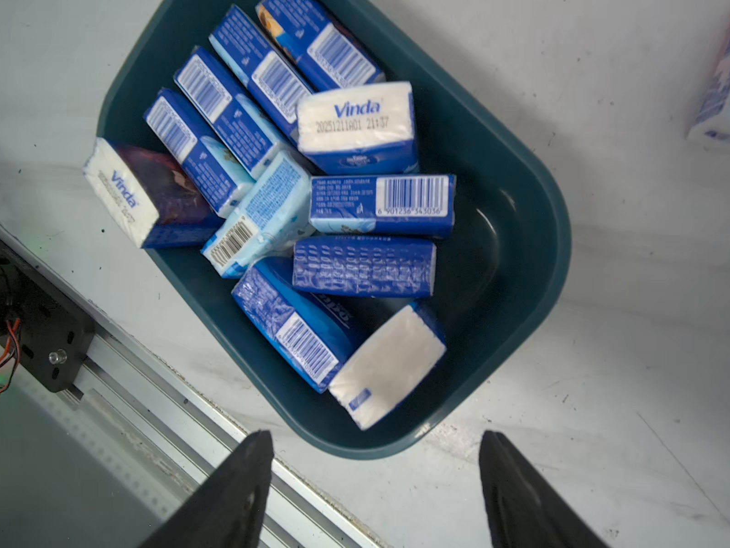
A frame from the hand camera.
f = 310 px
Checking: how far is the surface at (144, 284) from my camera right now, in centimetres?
25.9 centimetres.

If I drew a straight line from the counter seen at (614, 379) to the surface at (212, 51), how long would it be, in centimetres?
30.6 centimetres.

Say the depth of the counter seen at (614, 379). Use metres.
0.177 metres.

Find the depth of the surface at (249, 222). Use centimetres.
17.4 centimetres.

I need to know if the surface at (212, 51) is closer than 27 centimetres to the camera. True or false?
True.

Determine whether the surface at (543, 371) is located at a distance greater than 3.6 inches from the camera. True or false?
True.

